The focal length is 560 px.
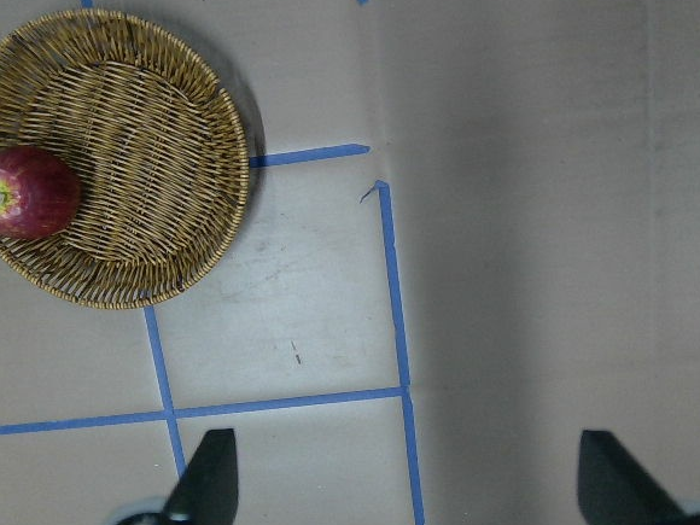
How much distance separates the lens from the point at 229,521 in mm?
142

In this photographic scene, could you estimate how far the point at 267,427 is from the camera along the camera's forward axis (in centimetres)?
55.8

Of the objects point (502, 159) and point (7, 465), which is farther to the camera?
point (7, 465)

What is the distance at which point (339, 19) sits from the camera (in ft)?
1.58

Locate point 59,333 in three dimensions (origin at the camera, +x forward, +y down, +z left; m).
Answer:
(0.544, 0.069, 0.283)

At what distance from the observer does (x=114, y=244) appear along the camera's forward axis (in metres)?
0.52

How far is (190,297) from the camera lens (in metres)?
0.53

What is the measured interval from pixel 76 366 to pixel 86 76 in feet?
0.90

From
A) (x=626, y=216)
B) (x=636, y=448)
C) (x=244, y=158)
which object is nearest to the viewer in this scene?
(x=244, y=158)

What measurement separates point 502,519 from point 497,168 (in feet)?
1.16

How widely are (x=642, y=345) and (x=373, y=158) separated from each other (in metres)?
0.31

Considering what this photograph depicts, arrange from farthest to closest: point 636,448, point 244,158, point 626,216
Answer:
point 636,448, point 626,216, point 244,158

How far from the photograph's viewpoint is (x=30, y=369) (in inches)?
21.76

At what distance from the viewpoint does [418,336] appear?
534 millimetres

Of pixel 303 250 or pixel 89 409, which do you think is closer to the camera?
pixel 303 250

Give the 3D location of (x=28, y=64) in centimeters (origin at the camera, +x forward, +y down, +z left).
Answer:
(47.3, -16.8, 27.3)

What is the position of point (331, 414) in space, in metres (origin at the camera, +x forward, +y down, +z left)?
(0.553, 0.150, 0.019)

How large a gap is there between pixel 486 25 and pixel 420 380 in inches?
12.94

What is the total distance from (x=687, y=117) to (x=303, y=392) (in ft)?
1.42

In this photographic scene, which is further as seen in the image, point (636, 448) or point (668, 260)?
point (636, 448)

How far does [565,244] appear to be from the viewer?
0.51 meters

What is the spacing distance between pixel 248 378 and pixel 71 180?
0.791ft

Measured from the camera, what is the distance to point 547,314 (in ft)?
1.73
